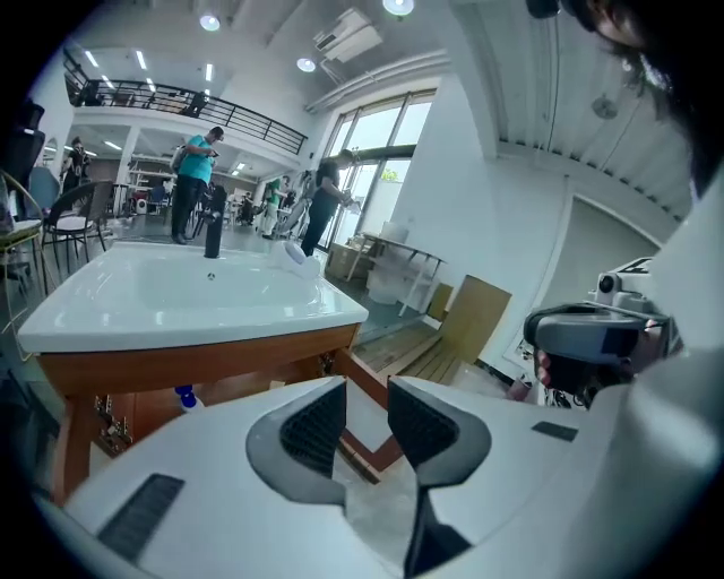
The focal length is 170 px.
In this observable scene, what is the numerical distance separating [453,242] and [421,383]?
95.11 inches

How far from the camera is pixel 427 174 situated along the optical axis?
87.81 inches

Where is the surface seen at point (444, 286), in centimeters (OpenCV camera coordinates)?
(107.9, -7.7, 218.7)

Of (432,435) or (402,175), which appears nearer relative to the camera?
(432,435)

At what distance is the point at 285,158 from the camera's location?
4313 millimetres

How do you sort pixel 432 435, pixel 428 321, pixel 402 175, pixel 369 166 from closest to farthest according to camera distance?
pixel 432 435 < pixel 428 321 < pixel 402 175 < pixel 369 166

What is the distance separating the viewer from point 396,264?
2332mm

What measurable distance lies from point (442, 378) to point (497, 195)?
2.24 meters

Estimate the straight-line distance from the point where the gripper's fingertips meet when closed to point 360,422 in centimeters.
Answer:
39.0

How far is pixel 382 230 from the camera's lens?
2226 millimetres

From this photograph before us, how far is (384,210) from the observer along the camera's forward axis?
10.210ft

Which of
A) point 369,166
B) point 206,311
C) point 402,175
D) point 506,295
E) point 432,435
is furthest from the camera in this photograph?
point 369,166

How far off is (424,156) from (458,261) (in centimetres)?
179.3

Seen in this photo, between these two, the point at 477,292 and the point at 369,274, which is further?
the point at 369,274

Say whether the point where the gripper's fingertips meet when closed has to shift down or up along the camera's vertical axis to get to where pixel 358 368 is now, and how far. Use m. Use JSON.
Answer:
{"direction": "down", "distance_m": 0.120}

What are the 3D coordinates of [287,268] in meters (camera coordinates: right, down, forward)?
(-0.221, -0.069, 0.470)

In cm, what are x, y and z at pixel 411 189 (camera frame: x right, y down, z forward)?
(74.5, -163.2, 242.0)

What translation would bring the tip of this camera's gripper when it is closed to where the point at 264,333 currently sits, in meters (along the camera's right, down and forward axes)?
(-0.158, 0.008, 0.123)

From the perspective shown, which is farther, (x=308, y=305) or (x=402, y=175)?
(x=402, y=175)

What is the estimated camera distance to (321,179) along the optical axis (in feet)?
5.39

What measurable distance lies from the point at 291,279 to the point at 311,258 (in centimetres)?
9.3

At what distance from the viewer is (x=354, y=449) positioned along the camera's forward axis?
0.40m

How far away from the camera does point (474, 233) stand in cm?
189.6

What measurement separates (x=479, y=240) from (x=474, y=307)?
2.770ft

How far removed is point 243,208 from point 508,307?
613.6 cm

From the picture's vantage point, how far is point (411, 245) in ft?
8.12

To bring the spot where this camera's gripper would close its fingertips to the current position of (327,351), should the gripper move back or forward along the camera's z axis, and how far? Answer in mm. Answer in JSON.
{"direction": "forward", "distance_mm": 256}
